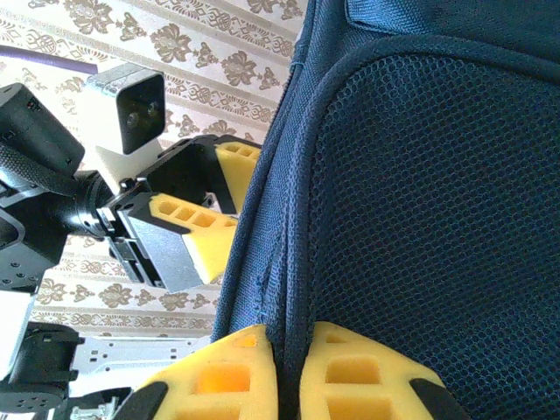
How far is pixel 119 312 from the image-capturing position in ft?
2.694

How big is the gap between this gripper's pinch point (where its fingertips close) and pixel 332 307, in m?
0.017

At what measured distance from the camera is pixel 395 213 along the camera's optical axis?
0.105 metres

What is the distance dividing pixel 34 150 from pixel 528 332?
0.279 metres

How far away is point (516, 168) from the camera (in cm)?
10.8

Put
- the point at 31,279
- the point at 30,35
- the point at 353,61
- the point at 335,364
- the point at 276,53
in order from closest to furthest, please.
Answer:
the point at 335,364 < the point at 353,61 < the point at 31,279 < the point at 30,35 < the point at 276,53

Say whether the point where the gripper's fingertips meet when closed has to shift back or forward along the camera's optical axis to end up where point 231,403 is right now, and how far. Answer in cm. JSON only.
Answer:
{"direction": "back", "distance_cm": 3.5}

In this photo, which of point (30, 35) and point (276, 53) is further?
point (276, 53)

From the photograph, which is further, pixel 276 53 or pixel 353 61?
pixel 276 53

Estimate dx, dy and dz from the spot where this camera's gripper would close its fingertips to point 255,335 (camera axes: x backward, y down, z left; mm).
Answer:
(12, -6, 8)

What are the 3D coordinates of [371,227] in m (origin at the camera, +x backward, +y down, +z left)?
(-0.104, 0.006, -0.027)

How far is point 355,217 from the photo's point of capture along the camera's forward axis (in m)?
0.103

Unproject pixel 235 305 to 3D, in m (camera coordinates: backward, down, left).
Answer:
(-0.112, 0.031, 0.015)

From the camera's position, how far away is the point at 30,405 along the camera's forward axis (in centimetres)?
40.7

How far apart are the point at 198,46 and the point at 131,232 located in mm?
567

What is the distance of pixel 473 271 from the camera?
4.21 inches

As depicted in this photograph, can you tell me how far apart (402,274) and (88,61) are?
0.689 metres

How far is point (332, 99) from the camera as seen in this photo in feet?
0.318

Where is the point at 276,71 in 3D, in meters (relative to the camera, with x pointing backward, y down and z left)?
(-0.719, -0.292, 0.014)

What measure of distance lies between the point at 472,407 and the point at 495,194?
0.212 ft

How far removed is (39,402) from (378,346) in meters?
0.503

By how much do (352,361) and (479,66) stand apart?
0.096m

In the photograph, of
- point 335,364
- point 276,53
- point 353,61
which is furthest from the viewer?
point 276,53

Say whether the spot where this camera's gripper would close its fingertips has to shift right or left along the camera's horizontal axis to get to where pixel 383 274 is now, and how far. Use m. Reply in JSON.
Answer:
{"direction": "right", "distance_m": 0.030}

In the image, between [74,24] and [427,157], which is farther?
[74,24]

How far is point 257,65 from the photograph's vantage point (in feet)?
2.304

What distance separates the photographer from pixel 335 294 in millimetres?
102
